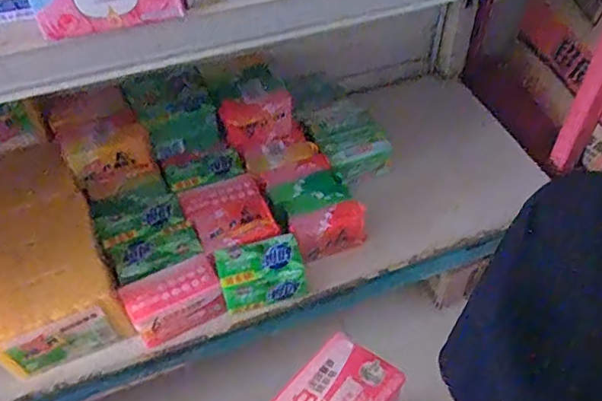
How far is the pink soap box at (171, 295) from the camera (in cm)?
69.5
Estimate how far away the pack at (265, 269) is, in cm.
73.0
